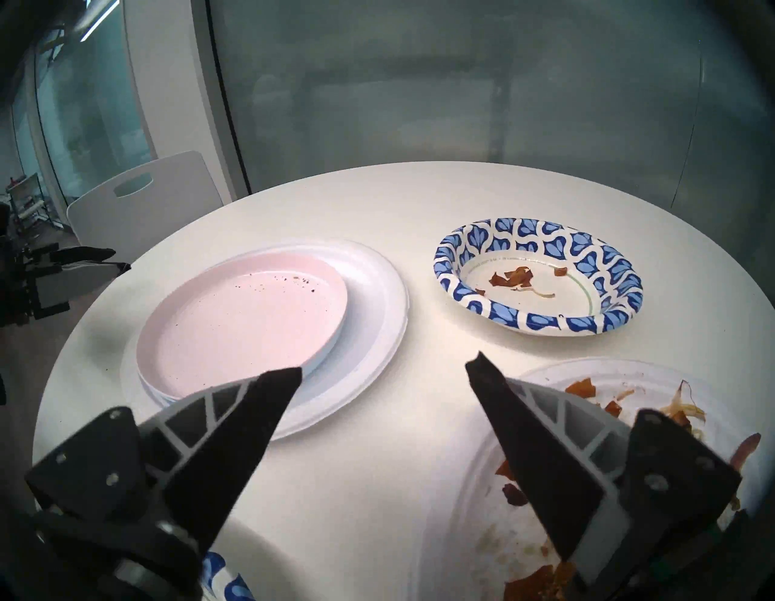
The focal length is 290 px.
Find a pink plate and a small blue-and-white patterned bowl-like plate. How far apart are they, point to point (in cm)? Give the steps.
Pink plate: pixel (256, 313), depth ≈ 27.4 cm
Small blue-and-white patterned bowl-like plate: pixel (582, 291), depth ≈ 27.4 cm
Offset across the image ≈ 31.8 cm
Depth offset = 27.4 − 27.4 = 0.0 cm
Straight-line distance = √(offset across the image² + depth offset²) = √(31.8² + 0.0²) = 31.8 cm
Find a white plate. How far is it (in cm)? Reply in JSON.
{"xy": [477, 543], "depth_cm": 12.9}
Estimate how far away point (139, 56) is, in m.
0.87
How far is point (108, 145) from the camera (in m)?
1.69
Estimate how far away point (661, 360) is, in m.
0.20
